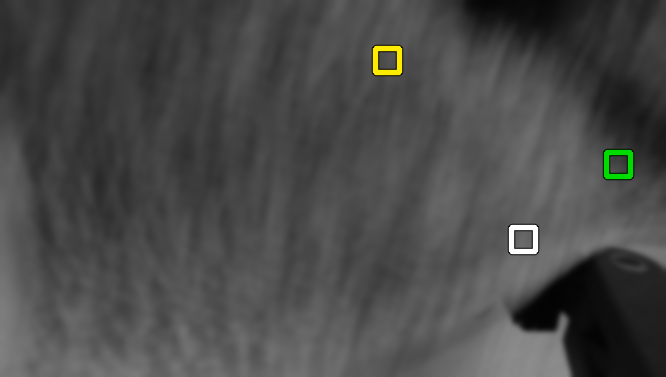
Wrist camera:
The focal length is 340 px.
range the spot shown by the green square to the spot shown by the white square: 0.03 meters.
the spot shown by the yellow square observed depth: 0.07 meters.
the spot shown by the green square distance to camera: 0.07 meters.
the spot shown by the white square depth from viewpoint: 0.07 meters.
